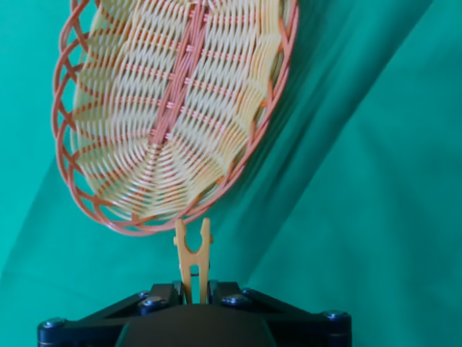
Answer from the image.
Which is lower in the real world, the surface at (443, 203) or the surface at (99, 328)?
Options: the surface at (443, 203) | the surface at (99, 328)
the surface at (443, 203)
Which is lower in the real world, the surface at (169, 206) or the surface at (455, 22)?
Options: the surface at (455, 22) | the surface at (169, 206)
the surface at (455, 22)
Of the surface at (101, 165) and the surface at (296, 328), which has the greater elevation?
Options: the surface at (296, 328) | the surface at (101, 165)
the surface at (296, 328)
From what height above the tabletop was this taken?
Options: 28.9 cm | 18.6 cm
28.9 cm
